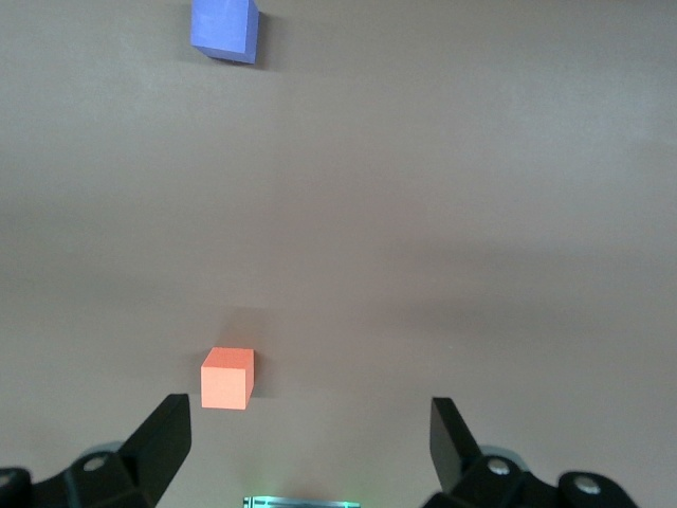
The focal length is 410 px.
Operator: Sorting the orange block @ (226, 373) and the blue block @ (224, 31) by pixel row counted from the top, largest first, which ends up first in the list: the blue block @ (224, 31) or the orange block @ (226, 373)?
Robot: The orange block
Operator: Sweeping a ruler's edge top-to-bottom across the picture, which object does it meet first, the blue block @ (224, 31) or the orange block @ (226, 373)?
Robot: The blue block
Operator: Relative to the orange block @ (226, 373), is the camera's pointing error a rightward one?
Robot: Yes
